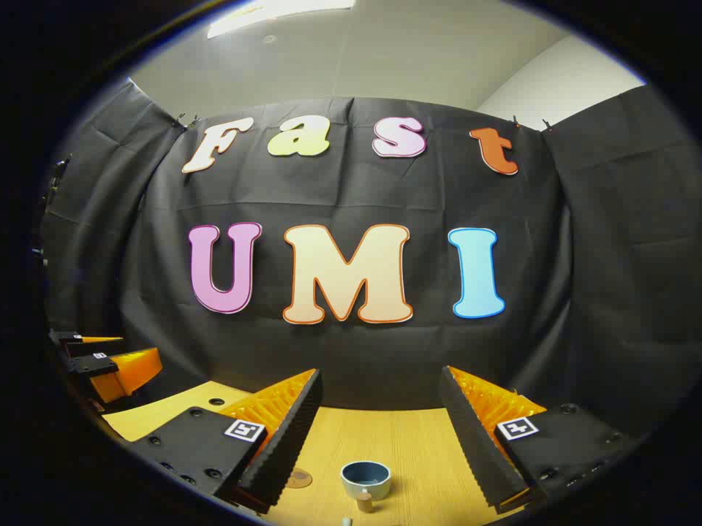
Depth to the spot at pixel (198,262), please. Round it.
~25 inches
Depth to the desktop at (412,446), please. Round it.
~15 inches
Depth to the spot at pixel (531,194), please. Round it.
~28 inches
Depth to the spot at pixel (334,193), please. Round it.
~29 inches
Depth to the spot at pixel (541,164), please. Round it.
~29 inches
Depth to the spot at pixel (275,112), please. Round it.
~31 inches
